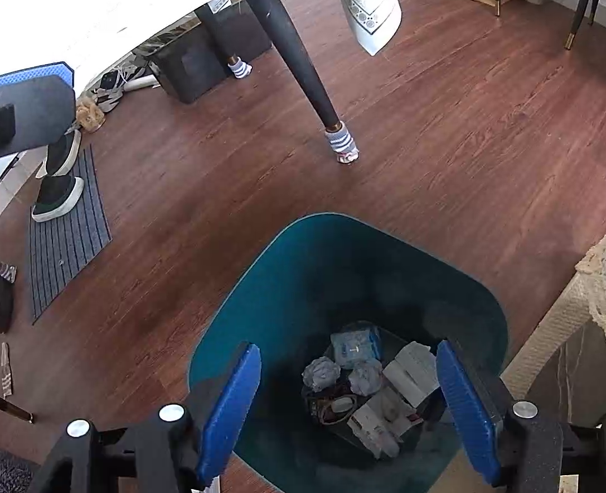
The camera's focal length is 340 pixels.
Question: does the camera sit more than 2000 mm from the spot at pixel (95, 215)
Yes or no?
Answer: no

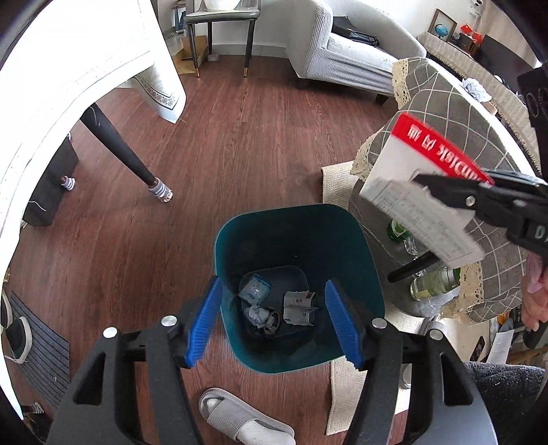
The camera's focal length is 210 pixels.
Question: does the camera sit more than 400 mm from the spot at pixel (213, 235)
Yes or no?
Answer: yes

